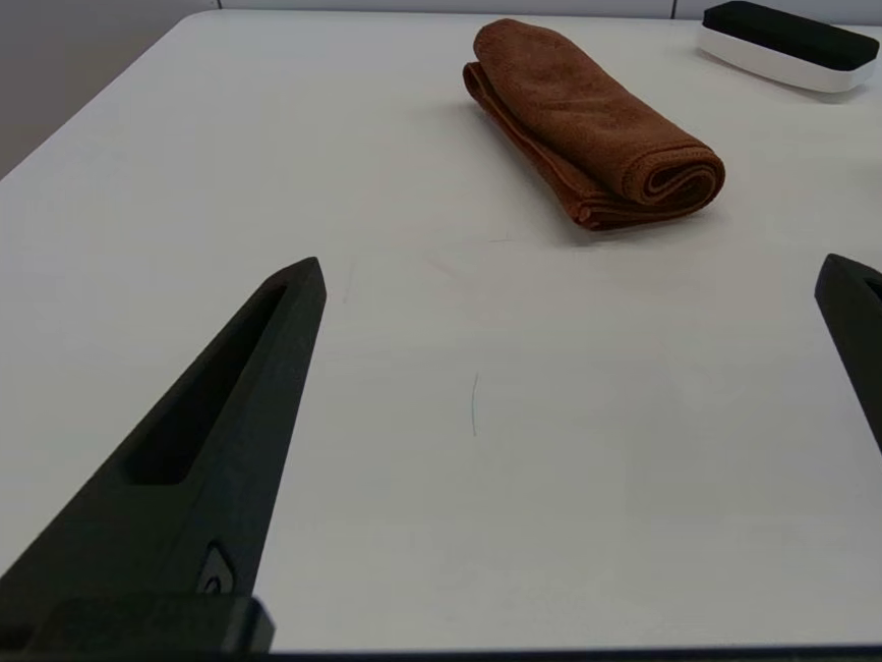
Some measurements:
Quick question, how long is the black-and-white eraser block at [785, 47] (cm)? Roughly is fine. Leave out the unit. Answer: 14
